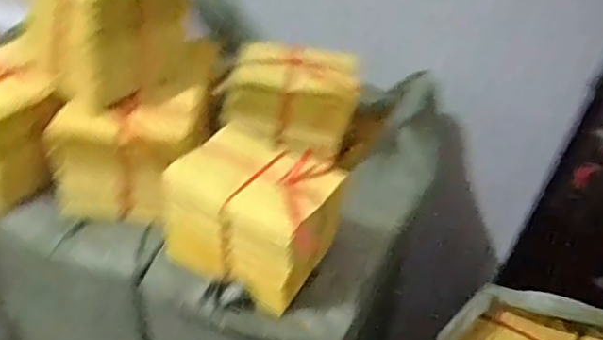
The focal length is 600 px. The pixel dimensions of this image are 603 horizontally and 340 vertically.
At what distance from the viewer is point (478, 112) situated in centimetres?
108.3

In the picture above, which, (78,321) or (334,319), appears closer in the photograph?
(334,319)

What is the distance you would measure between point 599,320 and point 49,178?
27.14 inches

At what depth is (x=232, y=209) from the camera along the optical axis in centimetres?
59.7

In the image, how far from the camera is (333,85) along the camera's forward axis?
31.70 inches

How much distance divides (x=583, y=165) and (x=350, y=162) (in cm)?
31.2

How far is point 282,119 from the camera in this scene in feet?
2.610

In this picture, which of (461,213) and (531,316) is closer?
(531,316)

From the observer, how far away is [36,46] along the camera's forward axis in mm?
712

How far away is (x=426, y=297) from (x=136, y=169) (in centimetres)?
61.2

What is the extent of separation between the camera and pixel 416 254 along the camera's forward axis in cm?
106.0

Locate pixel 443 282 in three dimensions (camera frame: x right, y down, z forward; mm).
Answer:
(254, 202, 1093)

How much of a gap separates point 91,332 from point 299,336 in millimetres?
316

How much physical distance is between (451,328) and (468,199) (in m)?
0.345

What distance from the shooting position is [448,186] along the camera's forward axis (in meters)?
1.034

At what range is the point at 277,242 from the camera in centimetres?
59.0

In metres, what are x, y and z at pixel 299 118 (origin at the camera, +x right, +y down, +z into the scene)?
(-0.003, -0.068, 0.797)

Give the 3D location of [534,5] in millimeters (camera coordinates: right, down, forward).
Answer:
(265, -188, 706)

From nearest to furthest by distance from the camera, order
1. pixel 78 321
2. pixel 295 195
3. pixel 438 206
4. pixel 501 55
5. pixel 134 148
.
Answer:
pixel 295 195 → pixel 134 148 → pixel 78 321 → pixel 501 55 → pixel 438 206

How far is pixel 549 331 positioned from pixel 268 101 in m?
0.475

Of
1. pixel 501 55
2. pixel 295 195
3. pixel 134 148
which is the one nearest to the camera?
pixel 295 195

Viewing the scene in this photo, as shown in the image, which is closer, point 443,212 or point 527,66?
point 527,66

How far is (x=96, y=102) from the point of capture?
68.4cm
